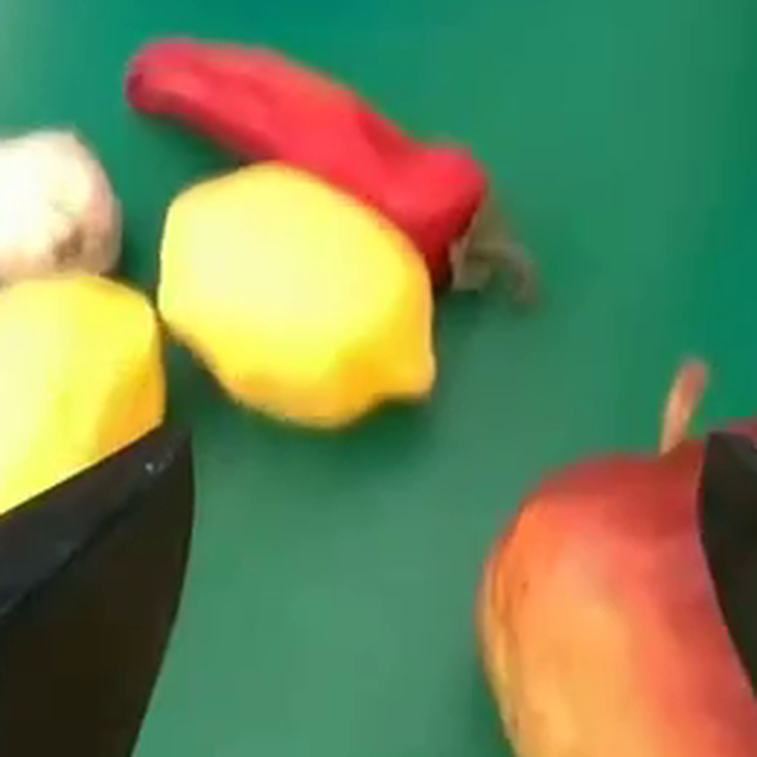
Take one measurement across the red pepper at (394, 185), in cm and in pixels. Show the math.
Real span: about 12.9 cm
Edge pixels: (153, 43), (527, 263)
Apparent span = sqrt((527 - 153)^2 + (263 - 43)^2) = 434 px
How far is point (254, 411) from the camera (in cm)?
23.5
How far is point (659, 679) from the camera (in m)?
0.13
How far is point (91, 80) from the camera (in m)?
0.31
